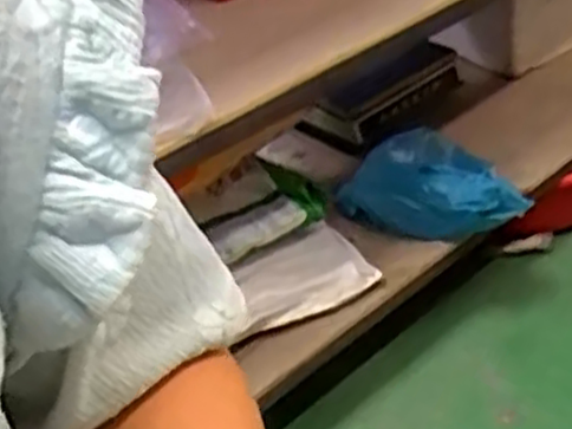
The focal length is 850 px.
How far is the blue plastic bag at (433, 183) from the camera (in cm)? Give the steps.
Opposite edges: (335, 200), (533, 200)
True span ≈ 30.4 cm
Apparent span = 533 - 335 = 198 px
Distance = focal length × true span / apparent span = 850 × 30.4 / 198 = 130.5 cm
